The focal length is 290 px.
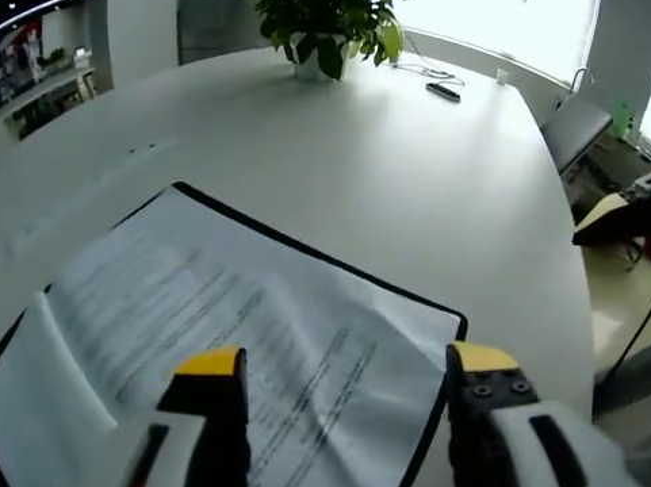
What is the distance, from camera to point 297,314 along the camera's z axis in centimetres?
18.2

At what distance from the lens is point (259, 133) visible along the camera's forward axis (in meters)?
0.384

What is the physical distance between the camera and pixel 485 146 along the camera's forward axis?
430mm

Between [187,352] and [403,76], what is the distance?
36.84 inches

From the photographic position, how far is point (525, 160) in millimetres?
418

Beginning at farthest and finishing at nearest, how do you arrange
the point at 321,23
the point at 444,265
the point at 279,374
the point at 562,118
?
the point at 562,118 > the point at 321,23 > the point at 444,265 > the point at 279,374

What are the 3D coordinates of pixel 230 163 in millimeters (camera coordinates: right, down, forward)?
(-116, -95, 322)

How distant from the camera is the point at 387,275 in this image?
0.222 meters

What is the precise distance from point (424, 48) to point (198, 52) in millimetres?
2455

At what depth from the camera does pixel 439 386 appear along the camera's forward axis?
0.475 ft

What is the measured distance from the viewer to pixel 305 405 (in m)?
0.140

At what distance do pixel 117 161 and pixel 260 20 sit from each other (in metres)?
2.587

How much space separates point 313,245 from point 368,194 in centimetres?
9.6

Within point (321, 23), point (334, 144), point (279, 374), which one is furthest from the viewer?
point (321, 23)

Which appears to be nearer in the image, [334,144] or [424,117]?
[334,144]

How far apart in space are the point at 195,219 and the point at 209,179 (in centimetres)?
7.5

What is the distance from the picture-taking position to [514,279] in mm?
223

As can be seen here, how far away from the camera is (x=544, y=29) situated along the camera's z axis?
3.643 feet

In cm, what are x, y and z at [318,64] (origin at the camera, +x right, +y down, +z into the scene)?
(-2.2, -40.4, 55.5)

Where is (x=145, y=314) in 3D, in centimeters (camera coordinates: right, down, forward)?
(-12.6, 5.2, 16.7)

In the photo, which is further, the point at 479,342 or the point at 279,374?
the point at 479,342

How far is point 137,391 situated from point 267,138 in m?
0.343

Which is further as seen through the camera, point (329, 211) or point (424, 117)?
point (424, 117)
